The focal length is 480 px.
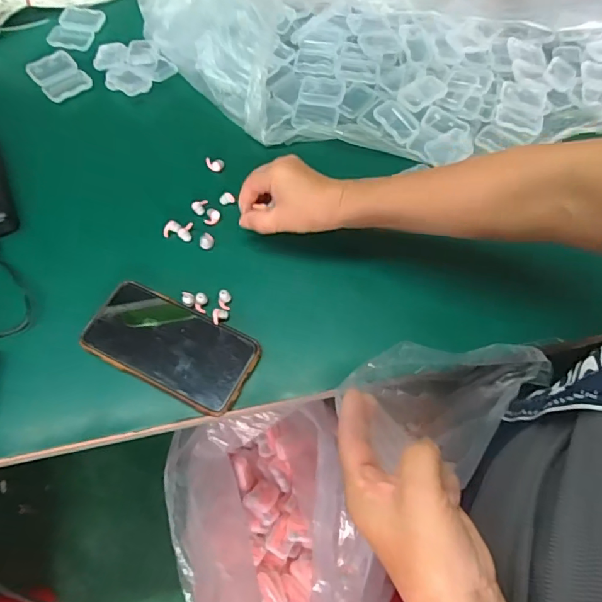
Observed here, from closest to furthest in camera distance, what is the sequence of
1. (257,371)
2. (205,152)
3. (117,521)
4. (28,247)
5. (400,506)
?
(400,506) < (257,371) < (28,247) < (205,152) < (117,521)

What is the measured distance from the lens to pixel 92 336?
1.473 feet

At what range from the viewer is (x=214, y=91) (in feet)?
1.978

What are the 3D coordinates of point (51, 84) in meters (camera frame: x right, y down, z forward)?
(-0.316, -0.274, 0.618)

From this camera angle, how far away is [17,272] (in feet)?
1.587

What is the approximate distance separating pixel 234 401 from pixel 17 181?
35.4 centimetres

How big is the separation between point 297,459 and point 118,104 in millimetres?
546

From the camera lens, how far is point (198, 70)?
23.94 inches

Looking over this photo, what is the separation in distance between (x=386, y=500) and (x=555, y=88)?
1.885 feet

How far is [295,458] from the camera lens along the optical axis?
72.7cm

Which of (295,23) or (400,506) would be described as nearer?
(400,506)

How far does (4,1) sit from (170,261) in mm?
469

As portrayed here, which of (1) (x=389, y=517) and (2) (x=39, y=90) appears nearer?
(1) (x=389, y=517)

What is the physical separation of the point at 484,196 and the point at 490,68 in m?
0.333

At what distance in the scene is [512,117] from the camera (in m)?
0.592

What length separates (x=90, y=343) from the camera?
1.466 ft

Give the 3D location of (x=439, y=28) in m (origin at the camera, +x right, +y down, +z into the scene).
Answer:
(0.183, -0.358, 0.633)

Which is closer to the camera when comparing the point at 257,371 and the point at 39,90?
the point at 257,371

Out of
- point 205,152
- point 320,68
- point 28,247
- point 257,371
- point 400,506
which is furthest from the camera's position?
point 320,68

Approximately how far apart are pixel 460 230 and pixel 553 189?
79mm

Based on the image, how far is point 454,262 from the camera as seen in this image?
51.7 cm

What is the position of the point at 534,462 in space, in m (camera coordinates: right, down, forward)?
(0.161, 0.111, 0.325)

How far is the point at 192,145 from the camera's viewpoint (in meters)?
0.573
